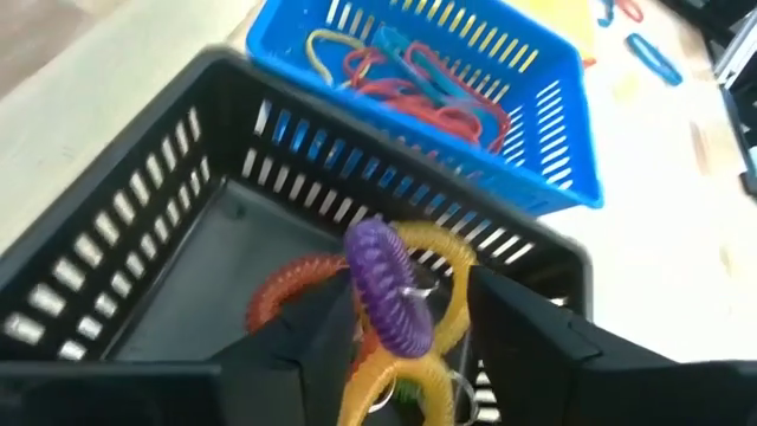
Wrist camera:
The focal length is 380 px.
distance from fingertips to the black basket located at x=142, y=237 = 85 millimetres
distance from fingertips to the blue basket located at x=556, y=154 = 123 millimetres
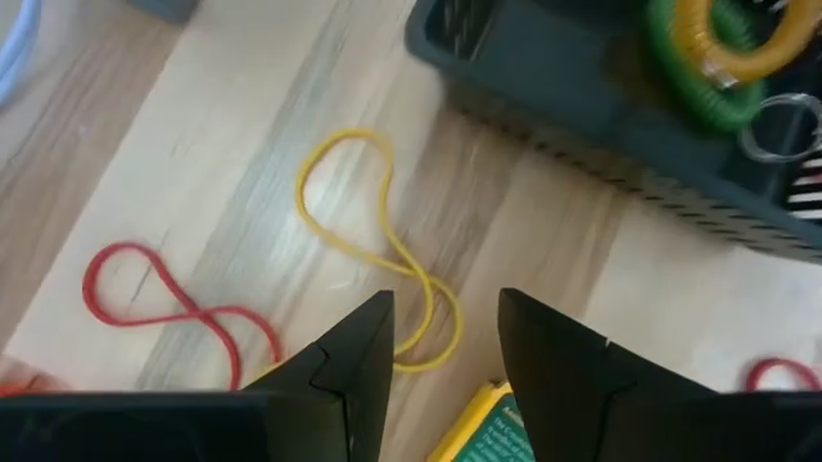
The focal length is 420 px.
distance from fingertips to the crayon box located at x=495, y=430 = 53 millimetres
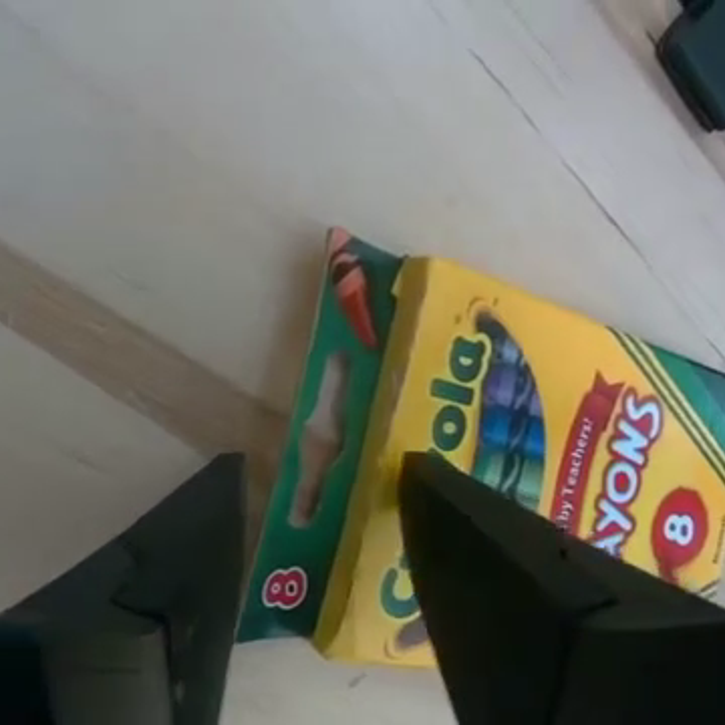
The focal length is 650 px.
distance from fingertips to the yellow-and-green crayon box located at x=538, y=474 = 42 millimetres
